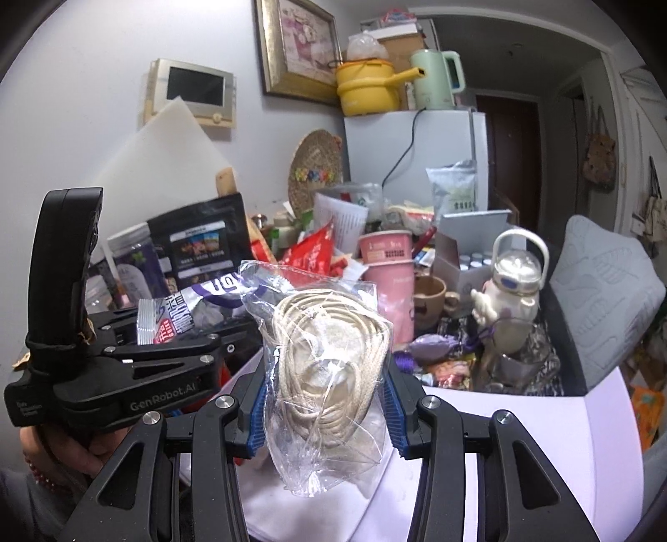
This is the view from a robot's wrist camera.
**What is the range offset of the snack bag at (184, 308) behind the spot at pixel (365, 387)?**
The gap is 3.9 centimetres.

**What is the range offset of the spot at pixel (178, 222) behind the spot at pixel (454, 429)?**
The gap is 24.3 centimetres.

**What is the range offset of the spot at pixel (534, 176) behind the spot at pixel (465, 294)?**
The gap is 194.6 centimetres.

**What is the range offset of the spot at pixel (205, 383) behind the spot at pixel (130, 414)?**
The gap is 3.3 centimetres.

